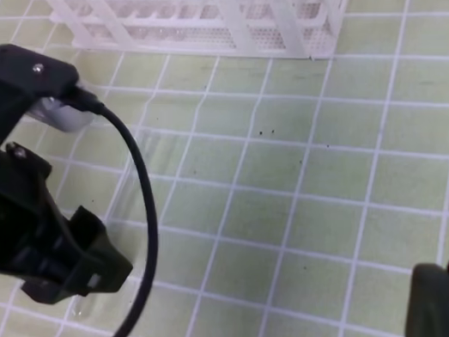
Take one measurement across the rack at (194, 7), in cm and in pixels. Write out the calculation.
True size ~ 24.7 cm
Opposite edges: (50, 15), (342, 15)
Size in the image = 342 - 50 = 292 px
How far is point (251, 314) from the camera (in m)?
0.331
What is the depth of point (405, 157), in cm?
34.5
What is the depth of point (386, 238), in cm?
32.6
